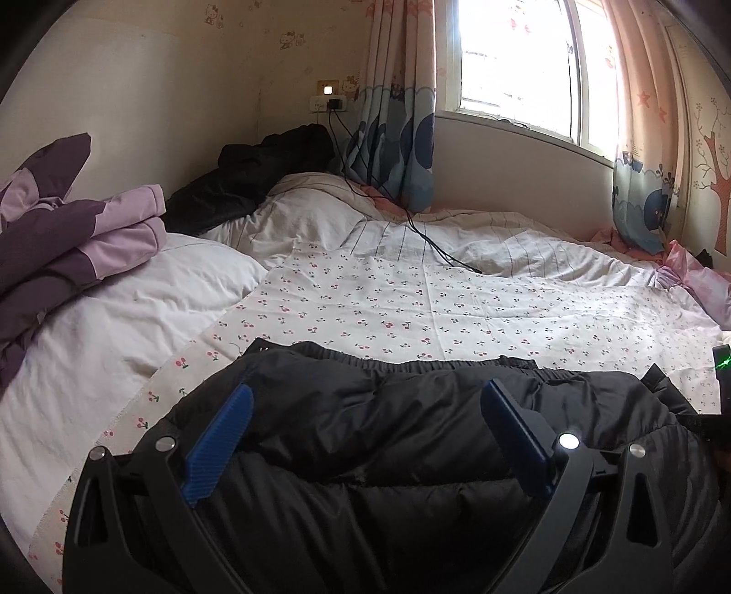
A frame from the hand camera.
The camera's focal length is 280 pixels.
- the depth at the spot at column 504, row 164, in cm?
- It's about 87.5 cm away.
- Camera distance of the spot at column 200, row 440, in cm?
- That's 6.8 cm.
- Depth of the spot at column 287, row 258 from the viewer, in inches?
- It's 22.0 in away.
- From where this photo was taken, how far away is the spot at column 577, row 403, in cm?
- The spot at column 577, row 403 sits about 15.3 cm away.
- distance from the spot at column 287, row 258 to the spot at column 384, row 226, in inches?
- I'd say 11.5 in.
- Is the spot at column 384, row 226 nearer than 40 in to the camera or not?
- yep
